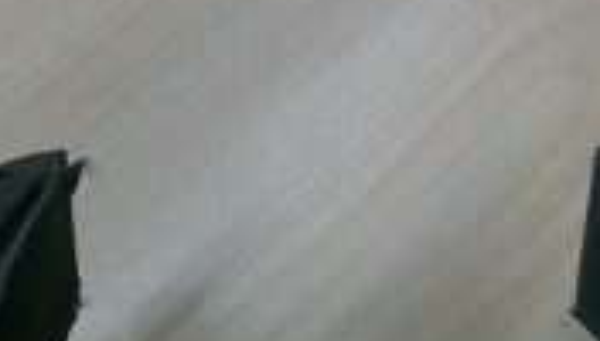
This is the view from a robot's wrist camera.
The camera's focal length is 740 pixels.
Input: what's the real distance the surface at (144, 110) to the surface at (352, 22)
Give it in millimetres. Just the number.
Output: 44
Input: How far does the surface at (216, 298) lie from the point of view of this shot, in millimetres? Just the number.
Output: 124
Input: Let me know the depth of the surface at (383, 131). Give it in millimetres. Just the number.
Output: 135
Input: Would the surface at (352, 22) be more than 200 mm from the camera in this shot?
Output: No
